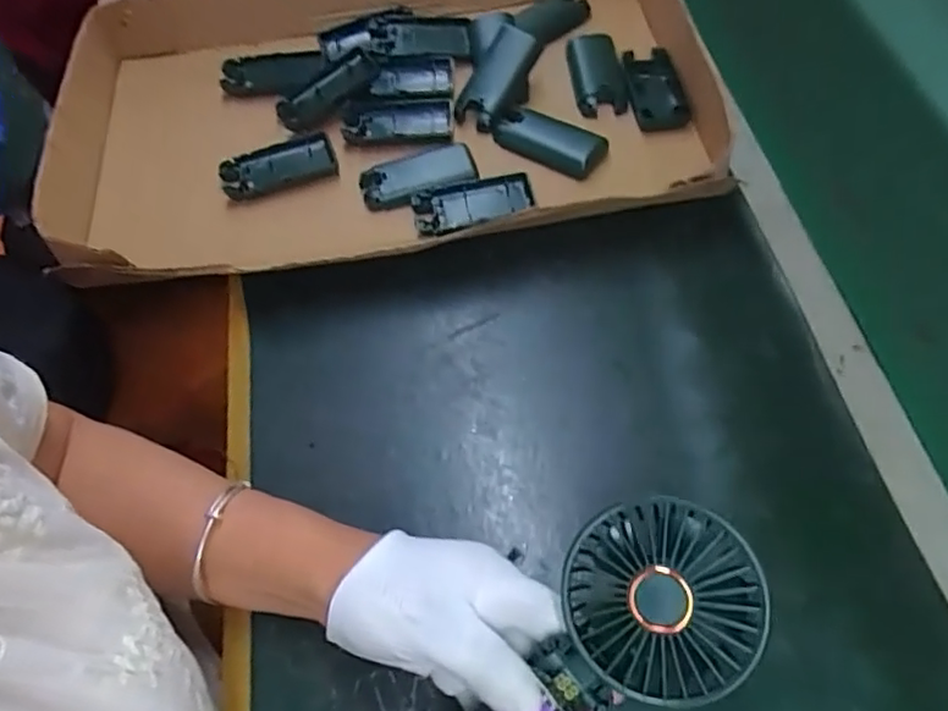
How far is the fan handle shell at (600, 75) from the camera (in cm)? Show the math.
Edges: (579, 35), (596, 116)
Actual size ≈ 7.3 cm
Size in the image = √((596 - 579)² + (116 - 35)²) = 83 px
Focal length ≈ 690 px
Depth = focal length · actual size / size in the image = 690 · 7.3 / 83 = 60.7 cm
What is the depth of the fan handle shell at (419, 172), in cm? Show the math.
Edges: (362, 194), (474, 160)
Actual size ≈ 9.5 cm
Size in the image = √((474 - 362)² + (194 - 160)²) = 117 px
Depth = focal length · actual size / size in the image = 690 · 9.5 / 117 = 56.0 cm
